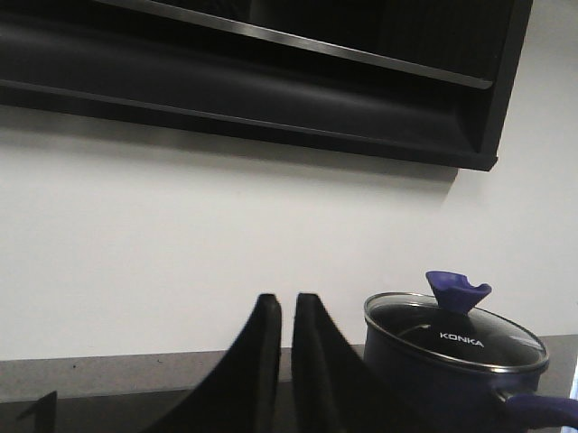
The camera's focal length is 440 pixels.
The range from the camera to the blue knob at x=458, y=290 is 404 millimeters.
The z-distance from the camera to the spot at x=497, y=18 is 628 millimeters.
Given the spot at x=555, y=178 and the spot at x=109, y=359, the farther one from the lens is the spot at x=555, y=178.
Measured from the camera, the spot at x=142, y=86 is 472 millimeters away.
